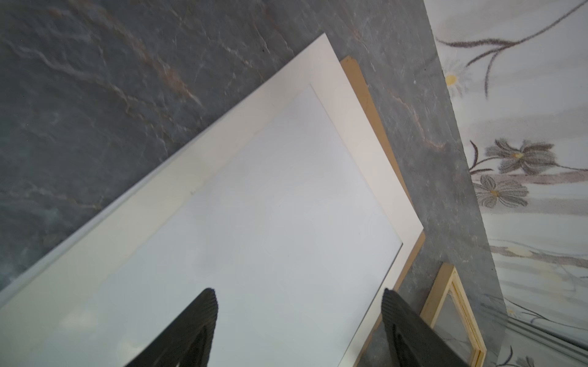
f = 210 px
How far sideways must you move the gripper to be aligned with the brown backing board @ [350, 65] in cm? Roughly is fine.
Answer:
Right 6cm.
Approach-axis distance from fingertips to the brown backing board @ [350, 65], please. Use cm. Roughly is fine.
Answer:
About 21cm.
Determine whether the white sheet @ [282, 235] is positioned to the right of the gripper in the frame. Answer yes or no.
Answer:
No.
How far away from the viewer does the white sheet @ [282, 235] sit in cm? Roughly is fine.
Answer:
About 20cm.
Does the hand have to go higher or lower in its camera image to point at the brown backing board @ [350, 65]?
Answer:
Up.
